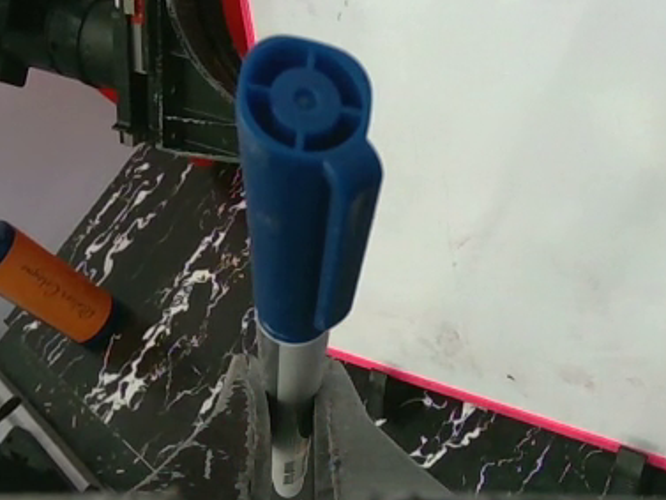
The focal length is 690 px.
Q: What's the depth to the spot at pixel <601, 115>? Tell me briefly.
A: 0.297 metres or so.
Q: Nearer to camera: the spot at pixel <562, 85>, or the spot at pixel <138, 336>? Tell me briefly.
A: The spot at pixel <562, 85> is in front.
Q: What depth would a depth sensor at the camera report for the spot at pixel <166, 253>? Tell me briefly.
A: It's roughly 0.663 metres from the lens.
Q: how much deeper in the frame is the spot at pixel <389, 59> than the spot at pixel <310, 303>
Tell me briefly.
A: Roughly 0.259 metres.
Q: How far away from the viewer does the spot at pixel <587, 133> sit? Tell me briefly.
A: About 0.304 metres.
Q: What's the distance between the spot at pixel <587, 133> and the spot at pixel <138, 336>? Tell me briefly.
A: Roughly 0.440 metres.
